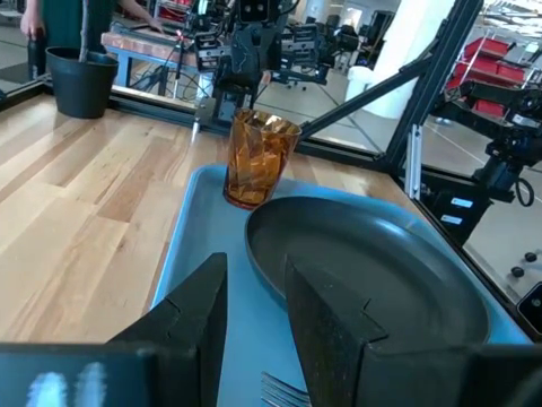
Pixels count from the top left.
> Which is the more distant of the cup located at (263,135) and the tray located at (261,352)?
It's the cup.
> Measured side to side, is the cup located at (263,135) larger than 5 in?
No
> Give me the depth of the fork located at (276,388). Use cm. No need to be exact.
Roughly 27 cm.
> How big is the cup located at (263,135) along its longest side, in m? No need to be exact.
Maybe 0.13 m.
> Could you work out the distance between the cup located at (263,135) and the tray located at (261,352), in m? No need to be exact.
Approximately 0.26 m.
